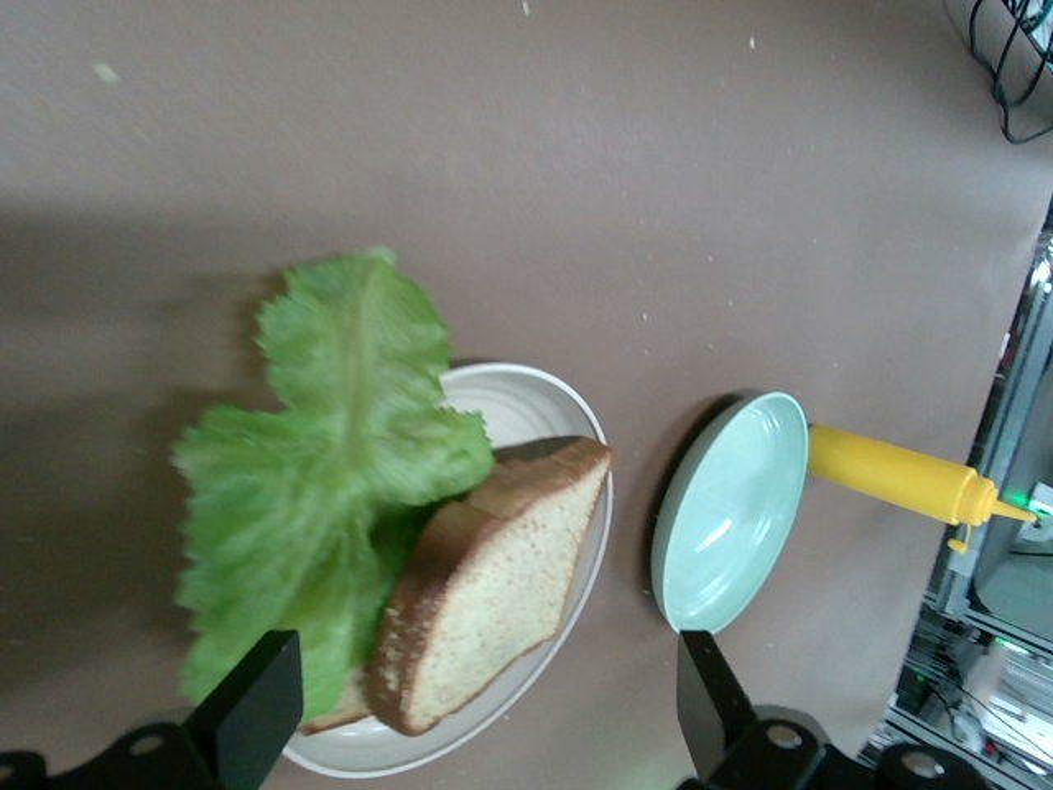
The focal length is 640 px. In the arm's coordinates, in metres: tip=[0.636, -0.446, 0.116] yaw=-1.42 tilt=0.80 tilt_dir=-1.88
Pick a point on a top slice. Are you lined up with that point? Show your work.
Top slice: at (492, 594)
Where the gripper would land if lowered straight down: (352, 526)
Offset right in the picture ≈ 0.042 m
Offset up in the picture ≈ -0.042 m
Picture right, in the arm's axes = (cos(yaw), sin(yaw)) = (cos(-1.42), sin(-1.42)) = (0.150, -0.989)
Picture up, in the arm's axes = (-sin(yaw), cos(yaw)) = (0.989, 0.150)
Move = offset right * picture right + offset up * picture up = 0.042 * (0.150, -0.989) + (-0.042) * (0.989, 0.150) = (-0.035, -0.048) m
Target = tip + move = (0.636, -0.446) + (-0.035, -0.048) = (0.601, -0.494) m
Length of the move = sqrt((-0.035)^2 + (-0.048)^2) = 0.059 m
Lined up (within 0.02 m)? 0.059 >= 0.02, so no
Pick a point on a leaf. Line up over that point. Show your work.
Leaf: at (328, 478)
Where the gripper would land if lowered straight down: (352, 526)
Offset right in the picture ≈ -0.004 m
Offset up in the picture ≈ 0.019 m
Picture right, in the arm's axes = (cos(yaw), sin(yaw)) = (cos(-1.42), sin(-1.42)) = (0.150, -0.989)
Picture up, in the arm's axes = (-sin(yaw), cos(yaw)) = (0.989, 0.150)
Move = offset right * picture right + offset up * picture up = -0.004 * (0.150, -0.989) + 0.019 * (0.989, 0.150) = (0.018, 0.007) m
Target = tip + move = (0.636, -0.446) + (0.018, 0.007) = (0.654, -0.439) m
Length of the move = sqrt(0.018^2 + 0.007^2) = 0.019 m
Lined up before the move (within 0.02 m)? 0.019 < 0.02, so yes
